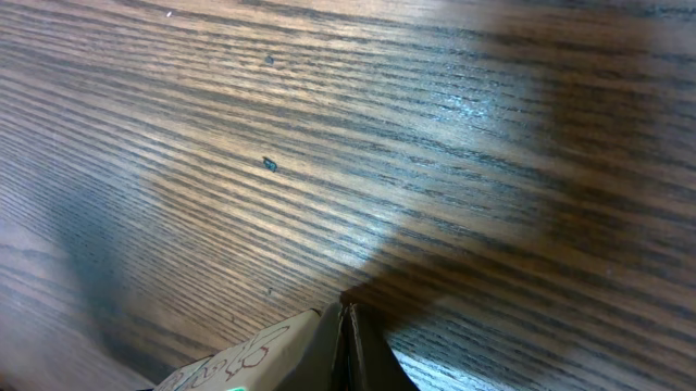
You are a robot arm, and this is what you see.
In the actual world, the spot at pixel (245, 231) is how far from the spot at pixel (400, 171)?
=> 0.053 metres
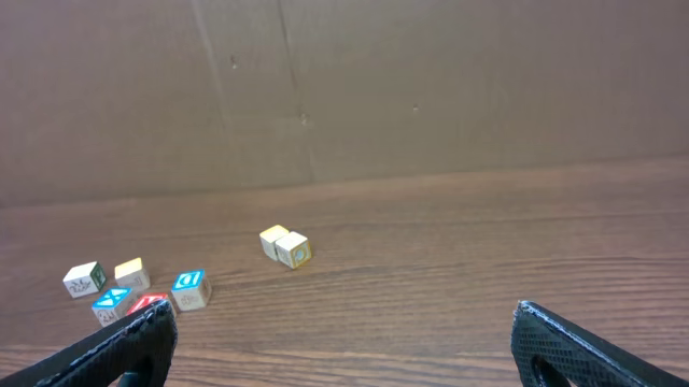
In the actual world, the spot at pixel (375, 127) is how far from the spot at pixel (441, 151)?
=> 0.122 metres
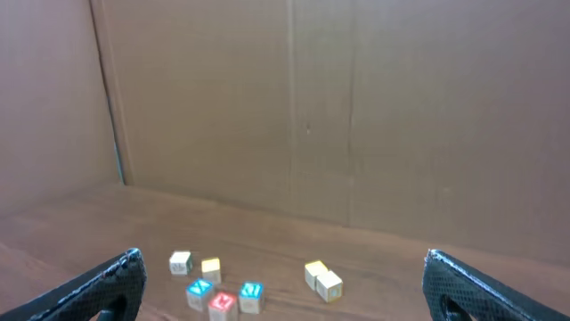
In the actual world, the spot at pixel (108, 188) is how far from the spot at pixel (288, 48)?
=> 0.795 metres
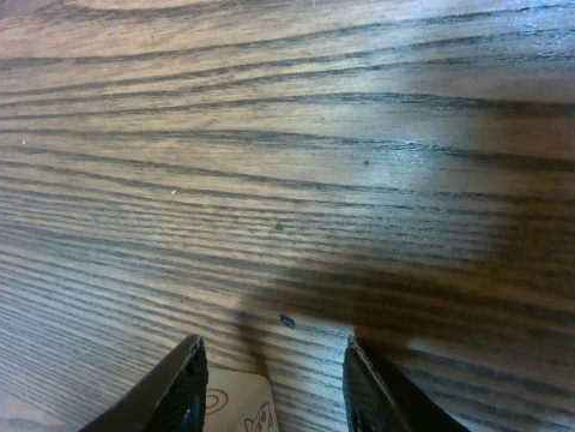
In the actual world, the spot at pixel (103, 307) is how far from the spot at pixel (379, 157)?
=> 0.111 metres
